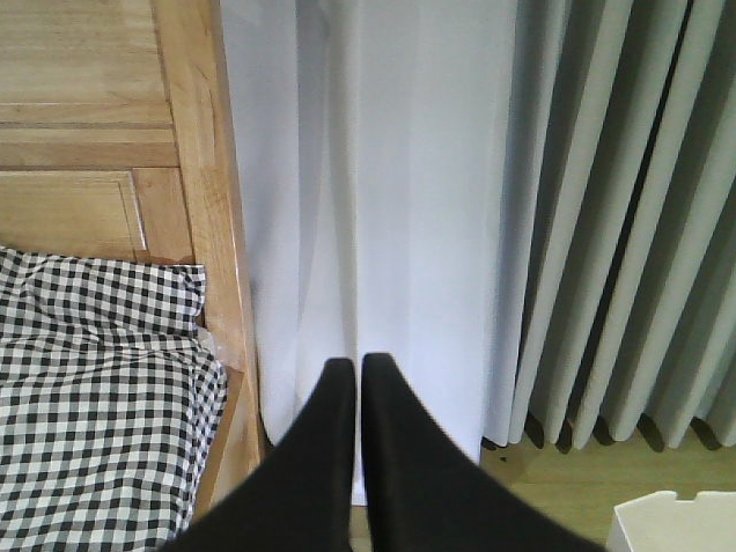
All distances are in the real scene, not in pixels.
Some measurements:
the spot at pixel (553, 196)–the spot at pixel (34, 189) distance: 81.4 cm.
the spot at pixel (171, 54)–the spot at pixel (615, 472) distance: 119.8 cm.
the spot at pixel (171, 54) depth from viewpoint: 68.1 cm.
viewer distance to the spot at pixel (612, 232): 102.5 cm.
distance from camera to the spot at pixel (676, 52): 88.1 cm.
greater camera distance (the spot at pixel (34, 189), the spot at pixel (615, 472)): The spot at pixel (615, 472).
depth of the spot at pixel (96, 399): 65.9 cm.
